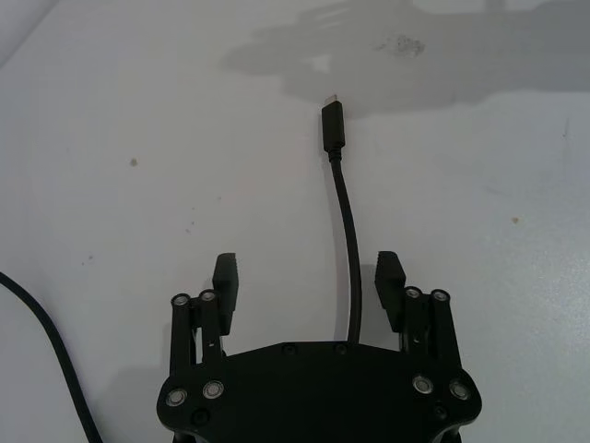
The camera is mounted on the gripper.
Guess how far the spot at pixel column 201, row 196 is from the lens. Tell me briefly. I'd estimate 0.197 m.
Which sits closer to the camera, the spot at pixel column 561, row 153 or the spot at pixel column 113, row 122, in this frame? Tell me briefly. the spot at pixel column 561, row 153
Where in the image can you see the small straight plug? column 332, row 125
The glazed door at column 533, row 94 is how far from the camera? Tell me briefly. I'd need a view that shows the glazed door, and this one doesn't.
